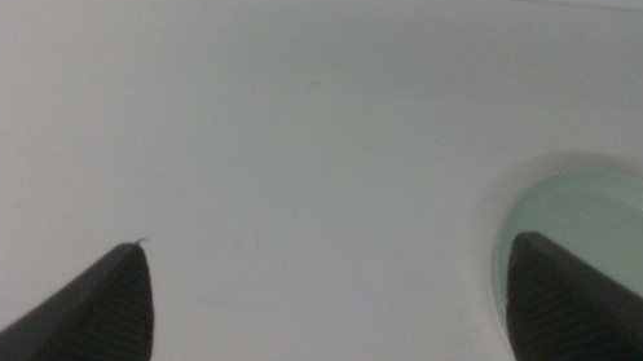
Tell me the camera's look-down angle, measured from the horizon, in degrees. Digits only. 62
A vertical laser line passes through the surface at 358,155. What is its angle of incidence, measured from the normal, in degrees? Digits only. 0
